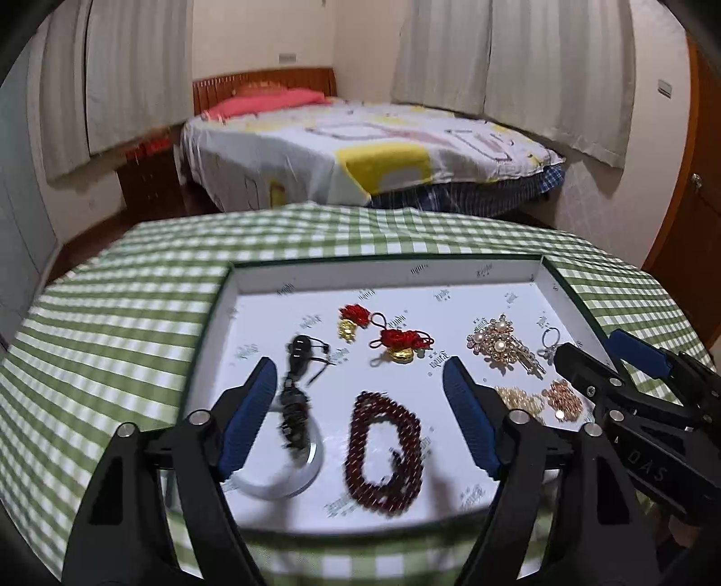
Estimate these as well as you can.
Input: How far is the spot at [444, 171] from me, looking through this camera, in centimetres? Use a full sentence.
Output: Relative to the camera, the spot at [444, 171] sits at a depth of 56.5 cm.
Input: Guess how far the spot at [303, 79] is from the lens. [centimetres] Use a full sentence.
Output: The depth of the spot at [303, 79] is 198.0 cm.
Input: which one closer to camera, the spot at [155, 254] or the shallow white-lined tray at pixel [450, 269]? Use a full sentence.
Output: Of the spot at [155, 254] and the shallow white-lined tray at pixel [450, 269], the shallower in depth is the shallow white-lined tray at pixel [450, 269].
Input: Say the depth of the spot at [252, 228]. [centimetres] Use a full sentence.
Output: The camera is separated from the spot at [252, 228] by 34.8 cm.
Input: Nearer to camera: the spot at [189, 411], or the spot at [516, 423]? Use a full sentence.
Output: Measured from the camera, the closer of the spot at [189, 411] and the spot at [516, 423] is the spot at [516, 423].
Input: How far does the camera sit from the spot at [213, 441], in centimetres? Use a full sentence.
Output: The spot at [213, 441] lies at roughly 6.3 cm from the camera.
